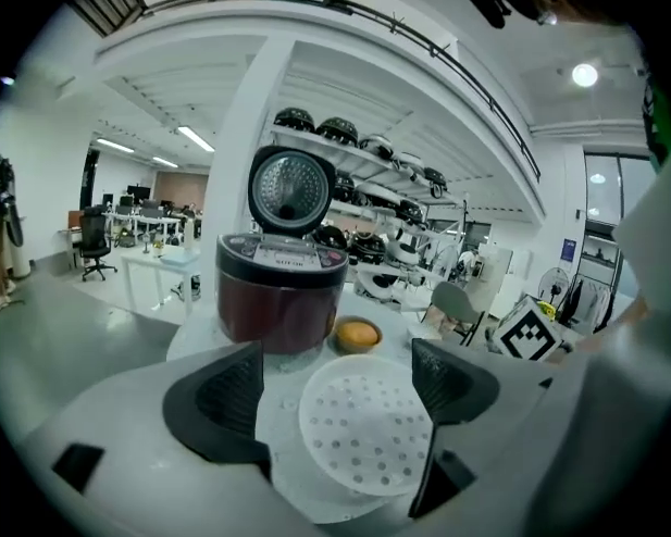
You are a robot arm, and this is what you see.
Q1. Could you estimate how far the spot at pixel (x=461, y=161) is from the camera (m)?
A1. About 2.07 m.

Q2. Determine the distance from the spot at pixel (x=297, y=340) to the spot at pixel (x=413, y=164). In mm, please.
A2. About 1506 mm.

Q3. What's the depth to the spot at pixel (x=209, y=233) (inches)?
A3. About 34 in.

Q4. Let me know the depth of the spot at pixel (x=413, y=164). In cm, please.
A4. About 115 cm.

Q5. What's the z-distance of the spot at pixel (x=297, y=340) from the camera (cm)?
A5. About 24 cm.

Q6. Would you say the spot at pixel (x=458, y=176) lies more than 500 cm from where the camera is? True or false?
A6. False.

